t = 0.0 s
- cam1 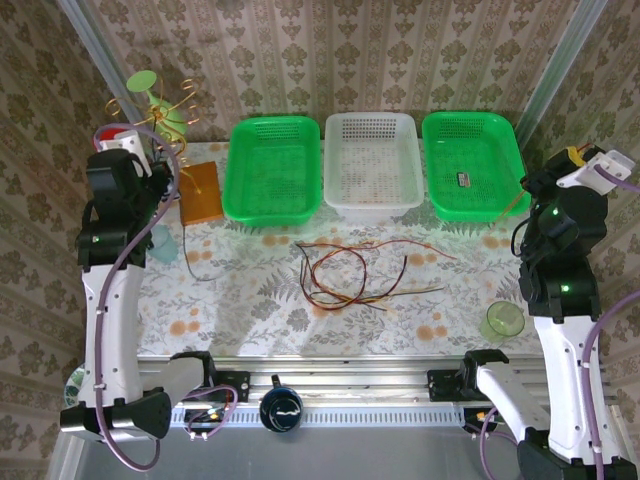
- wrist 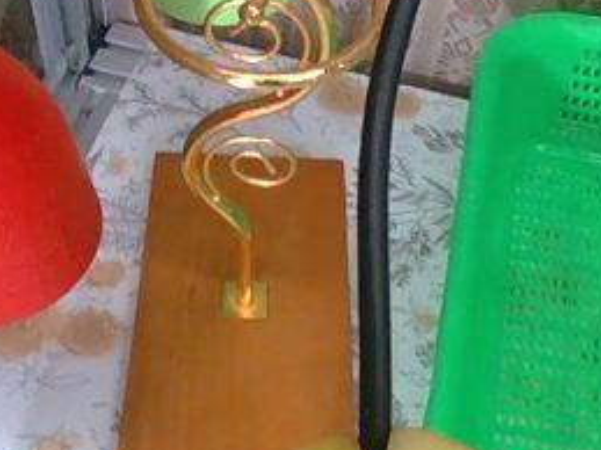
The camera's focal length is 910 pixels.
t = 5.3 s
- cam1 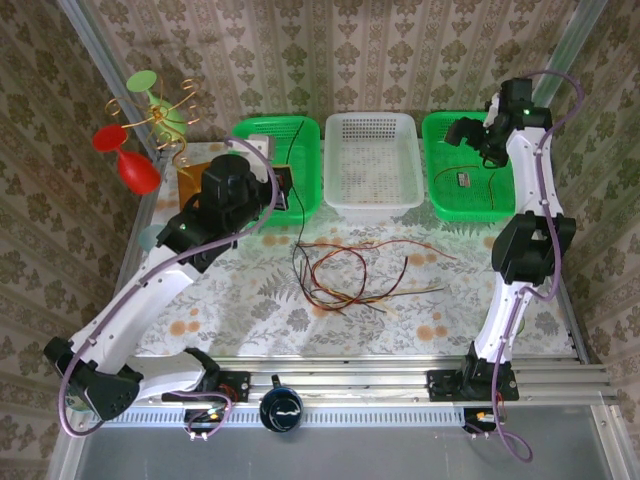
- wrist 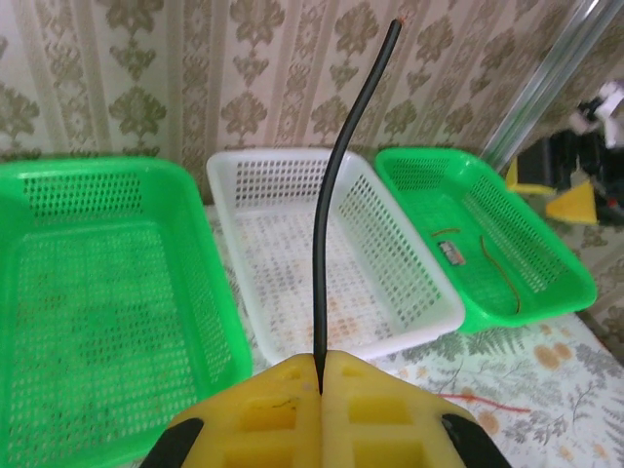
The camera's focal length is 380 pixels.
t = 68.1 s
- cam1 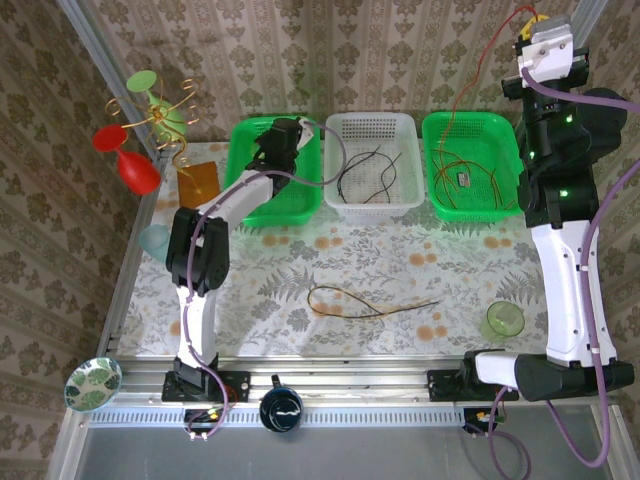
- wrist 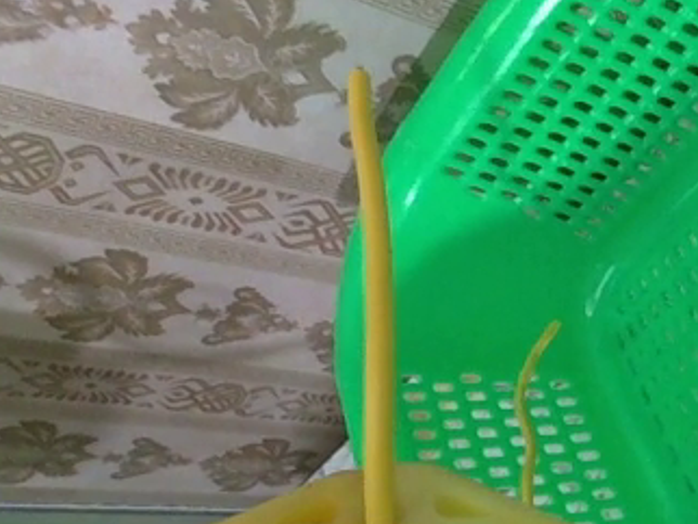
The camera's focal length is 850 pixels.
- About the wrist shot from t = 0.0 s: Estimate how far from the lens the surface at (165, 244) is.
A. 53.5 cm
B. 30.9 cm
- A
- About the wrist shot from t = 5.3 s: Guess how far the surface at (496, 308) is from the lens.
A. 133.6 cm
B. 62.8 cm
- B
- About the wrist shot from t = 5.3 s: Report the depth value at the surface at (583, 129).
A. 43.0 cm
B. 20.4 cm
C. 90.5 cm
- A
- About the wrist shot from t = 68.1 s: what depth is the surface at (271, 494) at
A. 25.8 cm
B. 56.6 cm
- B
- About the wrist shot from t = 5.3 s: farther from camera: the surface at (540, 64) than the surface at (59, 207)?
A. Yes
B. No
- A
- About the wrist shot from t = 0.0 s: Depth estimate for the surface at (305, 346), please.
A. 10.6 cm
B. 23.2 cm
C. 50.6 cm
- C
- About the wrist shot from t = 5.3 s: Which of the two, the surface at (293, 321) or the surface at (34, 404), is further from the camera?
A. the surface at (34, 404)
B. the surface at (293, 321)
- B
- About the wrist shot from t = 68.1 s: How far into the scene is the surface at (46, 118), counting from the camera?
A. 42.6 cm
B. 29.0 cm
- B
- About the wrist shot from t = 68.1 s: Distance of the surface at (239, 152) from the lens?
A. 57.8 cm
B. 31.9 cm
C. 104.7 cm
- B
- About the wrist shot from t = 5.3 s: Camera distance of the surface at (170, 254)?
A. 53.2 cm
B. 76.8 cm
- A
